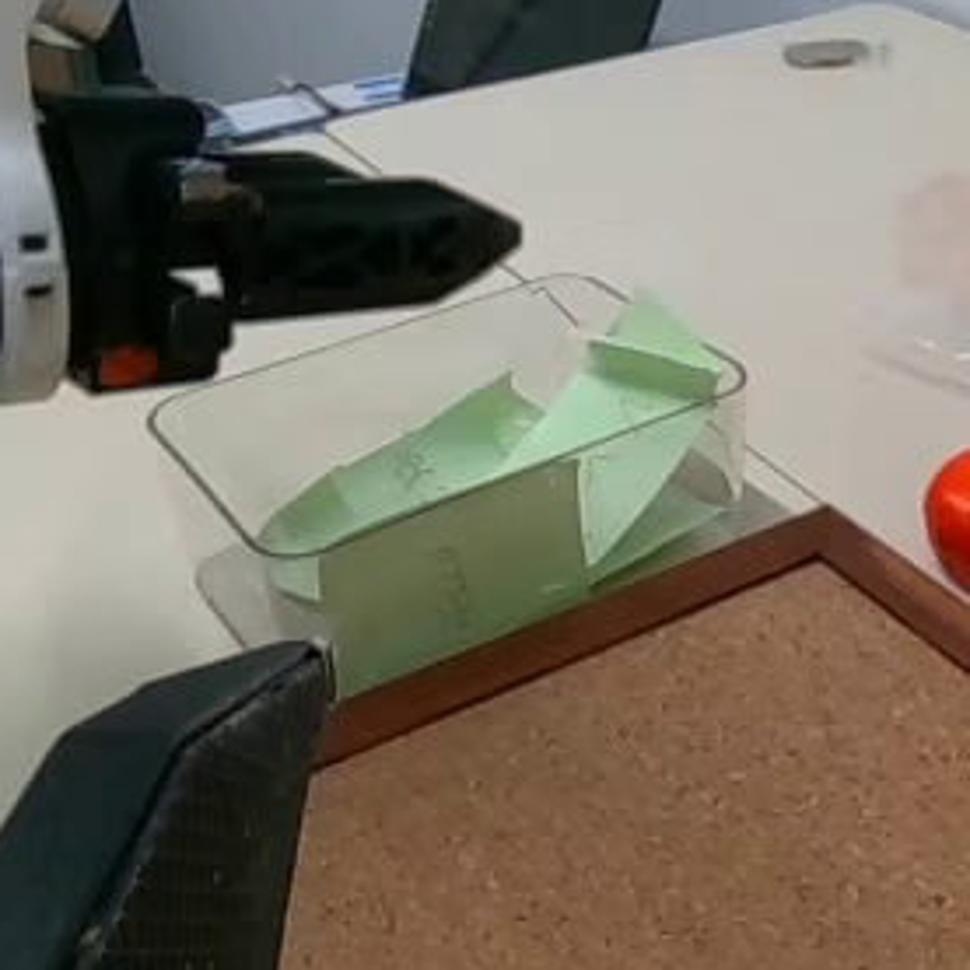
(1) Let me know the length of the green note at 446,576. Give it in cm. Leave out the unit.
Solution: 7.3
